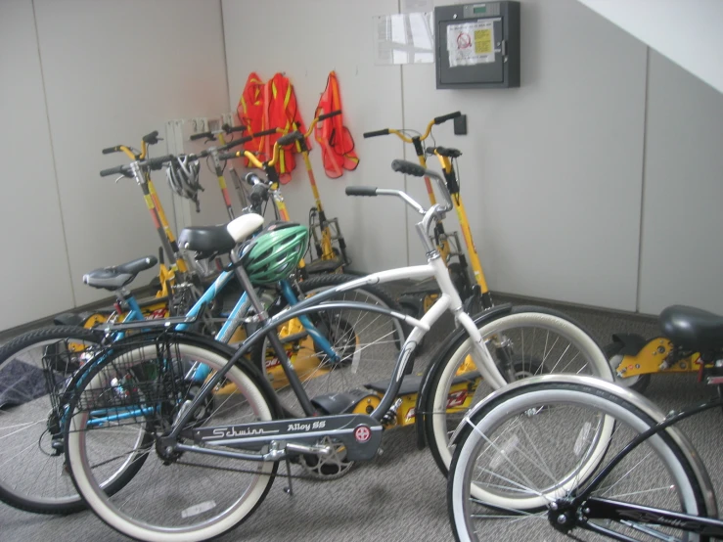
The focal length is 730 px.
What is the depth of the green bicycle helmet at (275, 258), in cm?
229.9
